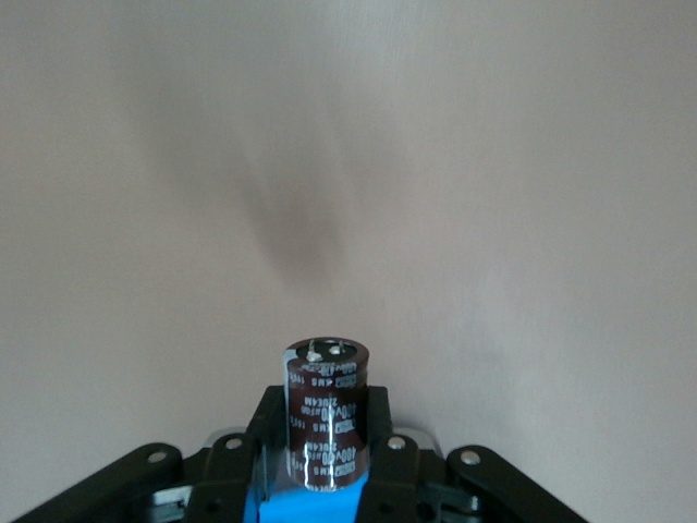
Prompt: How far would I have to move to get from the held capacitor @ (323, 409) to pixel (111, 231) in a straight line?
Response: Around 192 mm, point to point.

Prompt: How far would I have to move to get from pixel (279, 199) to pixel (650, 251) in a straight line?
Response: Around 208 mm, point to point.

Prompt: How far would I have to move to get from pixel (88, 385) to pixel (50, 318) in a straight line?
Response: Around 51 mm, point to point.

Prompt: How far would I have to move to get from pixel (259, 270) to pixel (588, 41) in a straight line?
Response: Around 212 mm, point to point.

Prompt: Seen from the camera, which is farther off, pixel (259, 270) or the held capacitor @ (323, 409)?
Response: Pixel (259, 270), by depth.

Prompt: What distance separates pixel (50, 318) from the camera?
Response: Somewhere near 273 mm.

